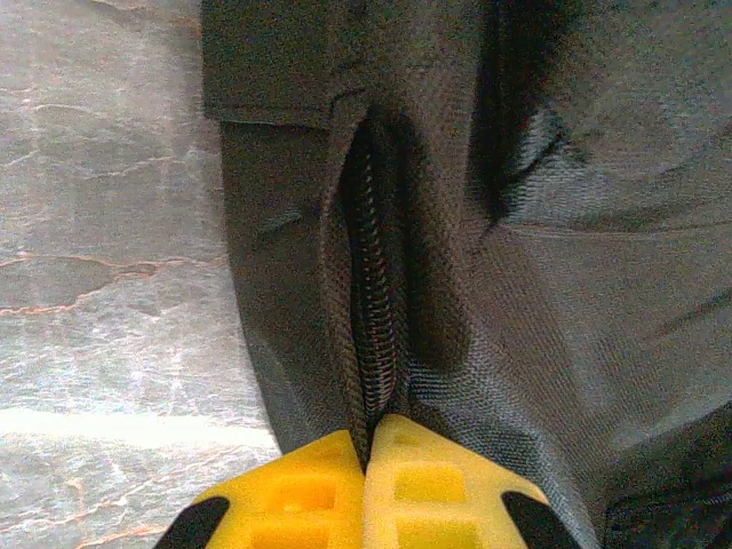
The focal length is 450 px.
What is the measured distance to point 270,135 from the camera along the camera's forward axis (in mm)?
141

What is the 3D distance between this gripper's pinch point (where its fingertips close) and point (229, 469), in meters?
0.112

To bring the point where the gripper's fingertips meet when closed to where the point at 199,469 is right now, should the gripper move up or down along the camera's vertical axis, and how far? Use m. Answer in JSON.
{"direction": "down", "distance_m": 0.042}

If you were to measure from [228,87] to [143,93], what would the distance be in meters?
0.029

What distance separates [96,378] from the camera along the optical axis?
0.151 m

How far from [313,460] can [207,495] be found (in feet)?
0.057

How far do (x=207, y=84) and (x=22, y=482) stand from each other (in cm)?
14.3

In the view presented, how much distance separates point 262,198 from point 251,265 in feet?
0.078

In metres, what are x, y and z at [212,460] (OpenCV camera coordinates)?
(-0.059, 0.073, 0.177)

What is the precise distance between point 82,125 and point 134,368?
0.267 ft

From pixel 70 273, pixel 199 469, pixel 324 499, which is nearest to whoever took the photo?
pixel 324 499

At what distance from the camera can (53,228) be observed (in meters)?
0.137

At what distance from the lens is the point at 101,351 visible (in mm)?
150

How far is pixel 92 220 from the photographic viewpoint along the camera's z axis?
14.1 cm

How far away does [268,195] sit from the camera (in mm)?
146

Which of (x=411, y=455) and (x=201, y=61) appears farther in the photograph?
(x=201, y=61)

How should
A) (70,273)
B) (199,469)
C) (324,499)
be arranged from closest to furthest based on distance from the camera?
(324,499) → (70,273) → (199,469)

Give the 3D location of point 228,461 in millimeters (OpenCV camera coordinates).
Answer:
(-53, 75, 181)

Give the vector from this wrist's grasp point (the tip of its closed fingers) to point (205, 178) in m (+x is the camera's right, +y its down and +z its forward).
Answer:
(-0.055, -0.068, 0.061)

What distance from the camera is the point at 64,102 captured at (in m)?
0.132

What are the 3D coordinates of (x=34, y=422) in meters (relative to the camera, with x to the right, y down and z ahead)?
(-0.106, 0.048, 0.145)

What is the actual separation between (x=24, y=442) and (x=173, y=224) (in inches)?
3.35

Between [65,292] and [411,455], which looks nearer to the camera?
[411,455]

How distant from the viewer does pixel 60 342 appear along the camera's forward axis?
0.472 ft

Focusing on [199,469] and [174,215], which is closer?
[174,215]

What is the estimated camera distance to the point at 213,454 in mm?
177

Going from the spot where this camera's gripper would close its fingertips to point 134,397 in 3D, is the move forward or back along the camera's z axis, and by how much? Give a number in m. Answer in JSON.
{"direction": "forward", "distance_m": 0.065}
